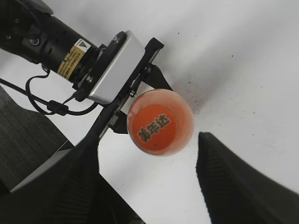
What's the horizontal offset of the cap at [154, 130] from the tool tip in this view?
0.2 inches right
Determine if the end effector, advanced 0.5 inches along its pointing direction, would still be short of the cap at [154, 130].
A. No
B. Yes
B.
